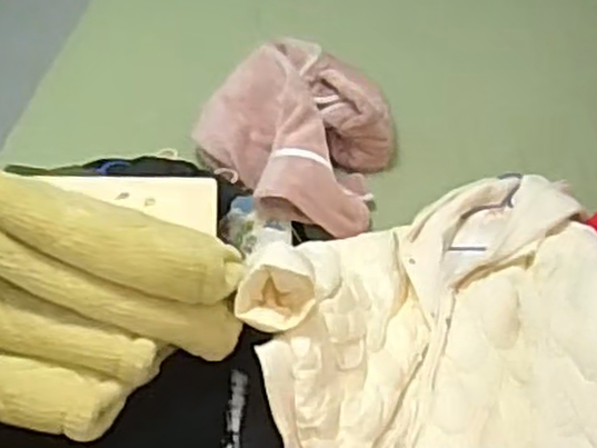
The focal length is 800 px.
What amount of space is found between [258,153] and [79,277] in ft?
1.89

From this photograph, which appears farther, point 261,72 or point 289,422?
point 261,72

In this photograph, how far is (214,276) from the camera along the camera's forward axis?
961 millimetres

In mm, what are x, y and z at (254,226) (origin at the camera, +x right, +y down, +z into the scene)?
(-63, 6, 1332)

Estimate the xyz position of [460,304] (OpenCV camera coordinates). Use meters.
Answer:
(0.248, 0.121, 1.191)

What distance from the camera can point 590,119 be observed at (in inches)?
66.59

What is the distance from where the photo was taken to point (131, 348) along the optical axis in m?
0.92

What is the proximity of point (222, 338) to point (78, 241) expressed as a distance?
0.19 m

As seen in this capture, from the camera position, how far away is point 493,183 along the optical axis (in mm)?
1330

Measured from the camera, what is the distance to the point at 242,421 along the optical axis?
1.00 meters

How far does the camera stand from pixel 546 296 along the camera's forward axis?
3.623ft

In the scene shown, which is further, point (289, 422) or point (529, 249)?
point (529, 249)

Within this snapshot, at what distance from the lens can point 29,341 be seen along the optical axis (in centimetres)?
93.3

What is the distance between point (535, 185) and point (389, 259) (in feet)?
0.92

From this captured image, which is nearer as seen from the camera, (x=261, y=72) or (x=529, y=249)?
(x=529, y=249)

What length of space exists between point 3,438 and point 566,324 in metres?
0.69

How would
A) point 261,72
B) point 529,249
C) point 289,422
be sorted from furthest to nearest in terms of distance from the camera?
point 261,72 > point 529,249 > point 289,422

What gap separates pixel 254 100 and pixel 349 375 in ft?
2.12

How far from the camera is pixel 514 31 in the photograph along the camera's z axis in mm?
1988

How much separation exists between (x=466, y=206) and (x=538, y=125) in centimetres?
49.9

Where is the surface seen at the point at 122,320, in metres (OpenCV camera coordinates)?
(-0.190, 0.112, 0.962)

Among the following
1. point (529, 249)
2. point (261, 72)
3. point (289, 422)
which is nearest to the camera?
point (289, 422)

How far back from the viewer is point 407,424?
107.9cm
